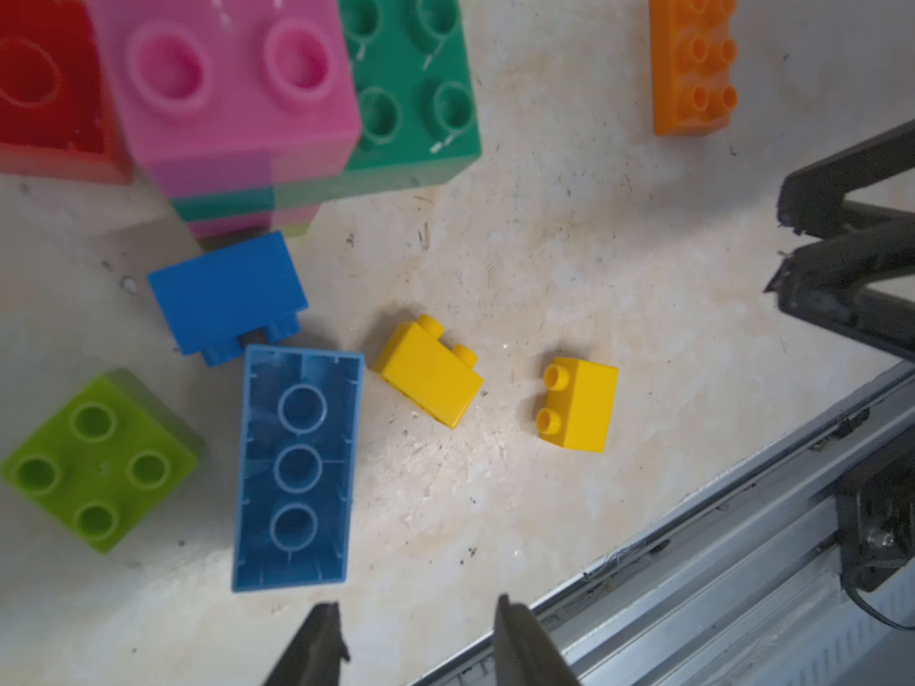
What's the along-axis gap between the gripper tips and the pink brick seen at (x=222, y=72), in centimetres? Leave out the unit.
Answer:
0.6
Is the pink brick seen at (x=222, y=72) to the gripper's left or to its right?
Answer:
left
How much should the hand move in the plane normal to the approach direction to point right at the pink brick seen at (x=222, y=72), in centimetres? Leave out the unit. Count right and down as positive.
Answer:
(-2.5, -9.5)
